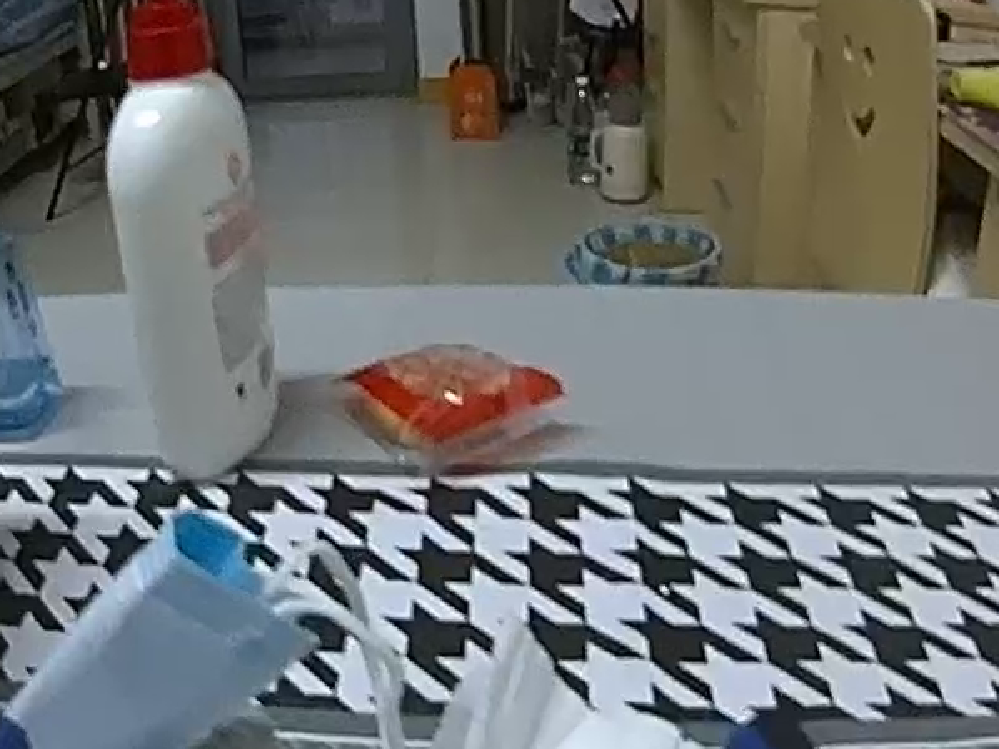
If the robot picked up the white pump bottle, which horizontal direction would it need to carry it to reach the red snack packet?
right

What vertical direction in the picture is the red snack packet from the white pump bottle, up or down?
down

